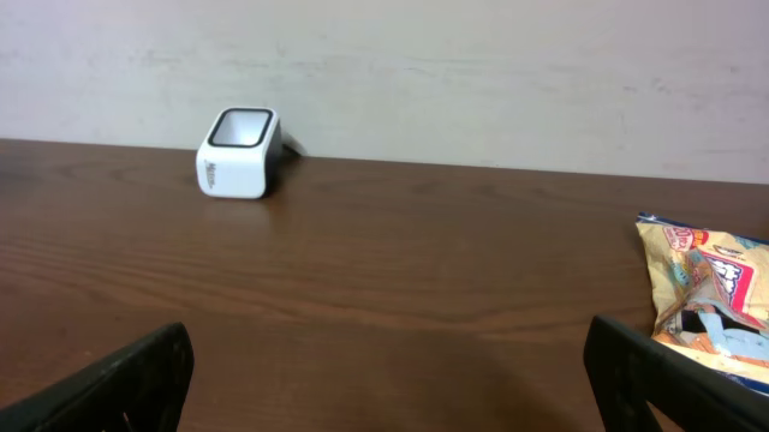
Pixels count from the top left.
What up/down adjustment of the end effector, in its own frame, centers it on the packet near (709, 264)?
Down by 0.111 metres.
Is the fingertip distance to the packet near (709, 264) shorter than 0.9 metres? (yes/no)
Yes.
